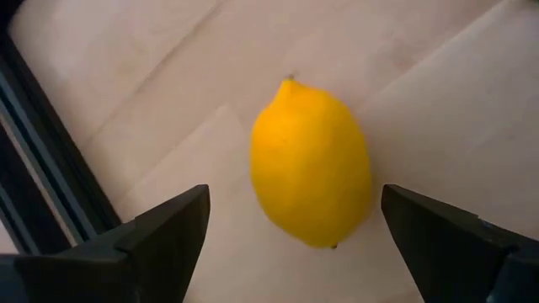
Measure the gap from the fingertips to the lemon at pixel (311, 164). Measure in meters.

around 0.022m

